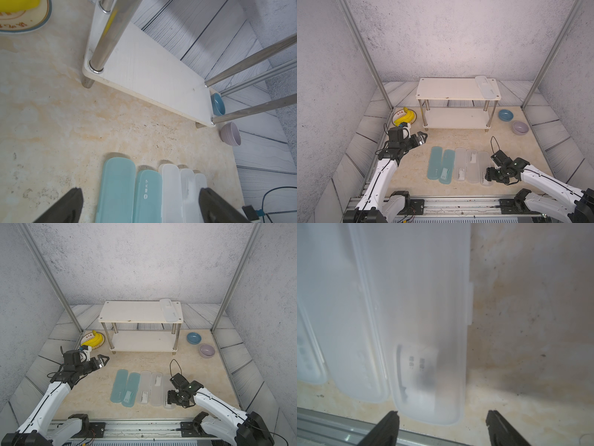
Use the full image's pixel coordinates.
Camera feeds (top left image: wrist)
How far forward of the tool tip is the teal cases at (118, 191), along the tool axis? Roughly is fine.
roughly 10 cm

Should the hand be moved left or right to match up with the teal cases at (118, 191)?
left

